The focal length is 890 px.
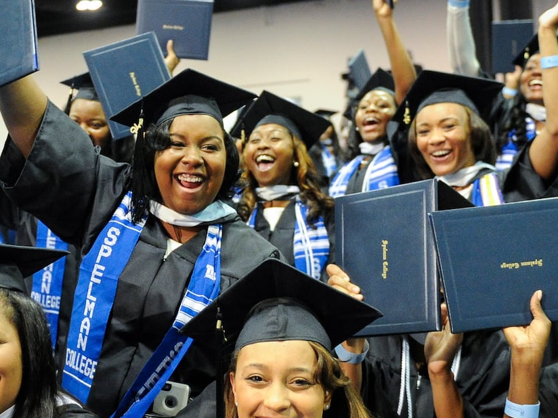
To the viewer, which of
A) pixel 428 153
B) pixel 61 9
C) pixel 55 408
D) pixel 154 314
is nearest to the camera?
pixel 55 408

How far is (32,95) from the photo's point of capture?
2.70m

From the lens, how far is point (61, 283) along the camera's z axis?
3506 millimetres

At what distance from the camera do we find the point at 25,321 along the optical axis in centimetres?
220

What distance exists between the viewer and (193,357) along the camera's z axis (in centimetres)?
275

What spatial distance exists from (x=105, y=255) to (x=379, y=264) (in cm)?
86

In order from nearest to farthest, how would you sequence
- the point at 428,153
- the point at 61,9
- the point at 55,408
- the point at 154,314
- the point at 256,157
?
the point at 55,408 < the point at 154,314 < the point at 428,153 < the point at 256,157 < the point at 61,9

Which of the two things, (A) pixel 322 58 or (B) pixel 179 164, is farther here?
(A) pixel 322 58

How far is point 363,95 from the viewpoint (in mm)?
5663

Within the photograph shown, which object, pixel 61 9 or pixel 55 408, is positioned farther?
pixel 61 9

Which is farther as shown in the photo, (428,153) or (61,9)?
(61,9)

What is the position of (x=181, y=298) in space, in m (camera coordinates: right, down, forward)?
(-0.30, 0.27, 2.69)

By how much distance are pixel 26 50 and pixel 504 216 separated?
1.36 meters

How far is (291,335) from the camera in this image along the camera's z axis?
2.15 m

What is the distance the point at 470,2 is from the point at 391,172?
183 inches

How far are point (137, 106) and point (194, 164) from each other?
0.33m

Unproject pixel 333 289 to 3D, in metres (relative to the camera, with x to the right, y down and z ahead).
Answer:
(0.13, 0.20, 2.18)

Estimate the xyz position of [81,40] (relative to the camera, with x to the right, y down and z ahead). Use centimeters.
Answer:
(-345, -295, 1543)

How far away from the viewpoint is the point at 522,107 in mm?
5183

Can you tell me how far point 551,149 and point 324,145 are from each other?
3.68 meters

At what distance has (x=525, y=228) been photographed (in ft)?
7.77

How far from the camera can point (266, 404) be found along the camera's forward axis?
2046 mm

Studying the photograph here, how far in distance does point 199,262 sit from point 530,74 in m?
2.83
